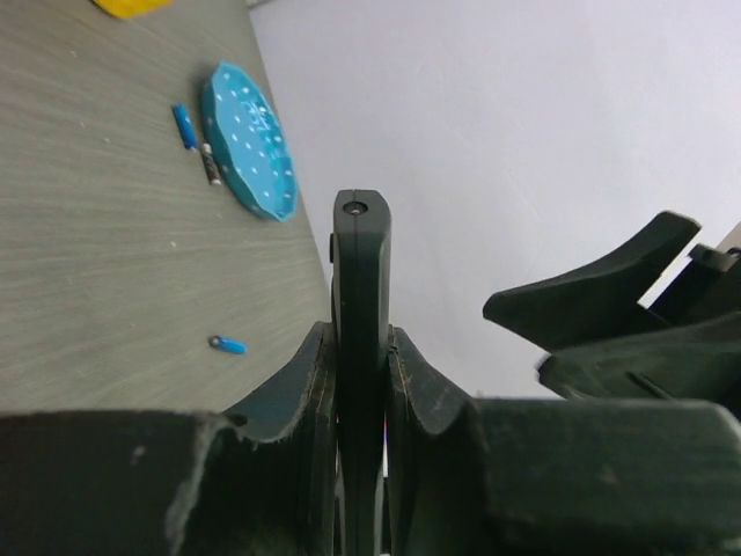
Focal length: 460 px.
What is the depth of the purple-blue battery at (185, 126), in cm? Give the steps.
True size ≈ 4.4 cm
Endpoints: (178, 104), (193, 149)
Size in the image = √((193 − 178)² + (149 − 104)²) = 47 px
Distance from the camera = focal length × true size / size in the image = 460 × 4.4 / 47 = 43.1 cm
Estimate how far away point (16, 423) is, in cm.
3.3
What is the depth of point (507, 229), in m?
0.72
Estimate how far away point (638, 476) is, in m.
0.03
